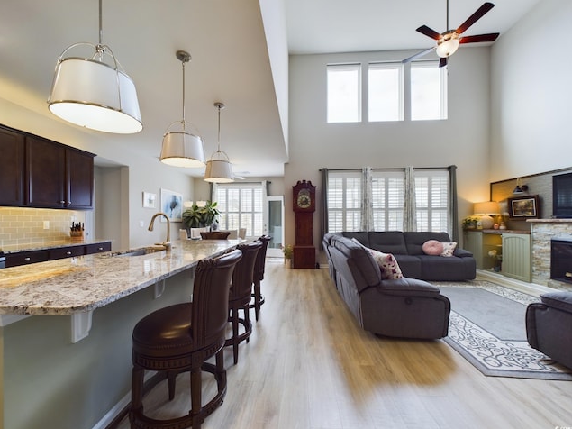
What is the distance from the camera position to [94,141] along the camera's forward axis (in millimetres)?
3949

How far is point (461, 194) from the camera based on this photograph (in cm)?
594

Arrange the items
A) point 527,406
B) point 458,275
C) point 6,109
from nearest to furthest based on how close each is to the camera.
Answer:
point 527,406
point 6,109
point 458,275

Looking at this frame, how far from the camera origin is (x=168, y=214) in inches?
250

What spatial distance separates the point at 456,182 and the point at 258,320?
5890 mm

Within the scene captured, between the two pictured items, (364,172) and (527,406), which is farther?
(364,172)

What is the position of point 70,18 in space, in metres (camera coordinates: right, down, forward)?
(-1.59, -1.45, 1.73)

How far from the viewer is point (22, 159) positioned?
2842 millimetres

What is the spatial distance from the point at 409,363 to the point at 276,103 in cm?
314

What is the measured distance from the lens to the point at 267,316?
297 cm

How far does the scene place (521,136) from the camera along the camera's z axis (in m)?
4.97

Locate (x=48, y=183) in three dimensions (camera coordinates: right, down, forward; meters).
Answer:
(-3.22, -0.42, 3.15)

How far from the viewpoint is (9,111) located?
286 cm

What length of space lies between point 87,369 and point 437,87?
8.19 metres

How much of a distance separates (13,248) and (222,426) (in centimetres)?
336

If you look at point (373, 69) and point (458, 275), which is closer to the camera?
point (458, 275)

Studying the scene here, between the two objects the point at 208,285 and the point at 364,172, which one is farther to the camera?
the point at 364,172

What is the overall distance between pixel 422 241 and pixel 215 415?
5.27 m

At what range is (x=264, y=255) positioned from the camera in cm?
296

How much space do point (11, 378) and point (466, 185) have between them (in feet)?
25.1

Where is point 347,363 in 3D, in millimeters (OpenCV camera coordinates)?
(527, 1290, 2027)

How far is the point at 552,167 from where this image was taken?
13.8 feet

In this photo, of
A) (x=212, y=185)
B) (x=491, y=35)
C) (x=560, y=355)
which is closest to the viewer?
(x=560, y=355)
